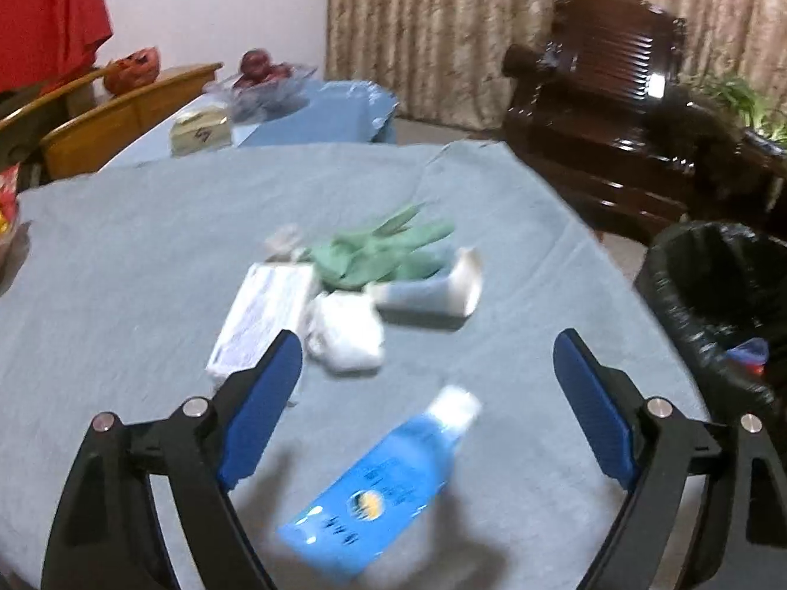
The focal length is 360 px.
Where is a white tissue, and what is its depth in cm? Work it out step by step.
Position in the image: (345, 326)
Opposite edges: (343, 372), (346, 292)
Apparent size = √((346 - 343)² + (372 - 292)²) = 80 px
Actual size ≈ 5.2 cm
Depth = focal length · actual size / apparent size = 360 · 5.2 / 80 = 23.4 cm
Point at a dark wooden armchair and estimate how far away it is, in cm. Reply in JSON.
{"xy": [607, 69], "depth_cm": 148.6}
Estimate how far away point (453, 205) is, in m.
0.411
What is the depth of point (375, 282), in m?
0.265
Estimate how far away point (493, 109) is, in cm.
211.6
